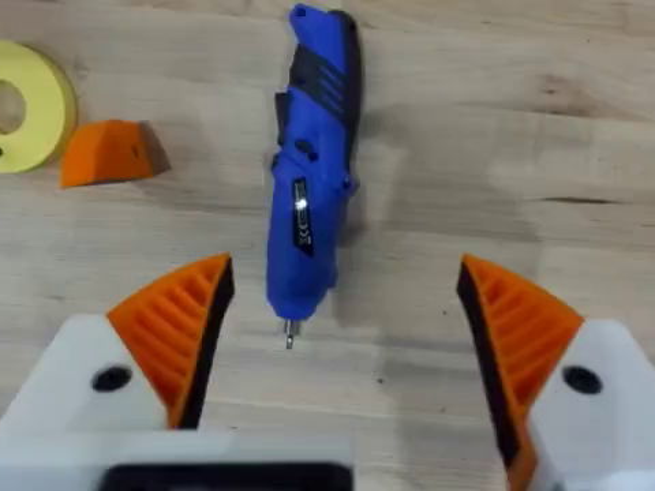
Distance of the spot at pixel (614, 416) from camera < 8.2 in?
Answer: Yes.
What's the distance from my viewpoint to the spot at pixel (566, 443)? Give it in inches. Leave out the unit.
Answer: 3.5
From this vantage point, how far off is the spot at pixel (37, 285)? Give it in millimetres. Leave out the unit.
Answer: 377
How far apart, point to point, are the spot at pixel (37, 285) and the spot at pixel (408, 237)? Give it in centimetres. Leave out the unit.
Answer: 28.0
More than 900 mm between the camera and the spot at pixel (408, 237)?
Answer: No.
